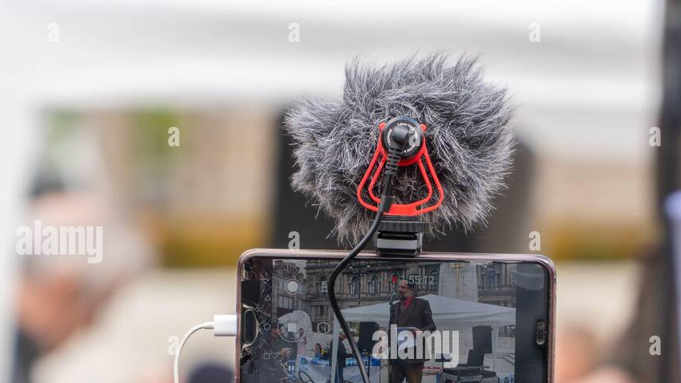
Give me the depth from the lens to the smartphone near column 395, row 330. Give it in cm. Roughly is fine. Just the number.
74
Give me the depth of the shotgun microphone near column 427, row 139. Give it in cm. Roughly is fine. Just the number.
74
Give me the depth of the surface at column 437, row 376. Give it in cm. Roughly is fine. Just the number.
75
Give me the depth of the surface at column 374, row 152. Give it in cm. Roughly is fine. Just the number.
74
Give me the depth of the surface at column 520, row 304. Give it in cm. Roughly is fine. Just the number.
74
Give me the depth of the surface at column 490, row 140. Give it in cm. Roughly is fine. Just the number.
76
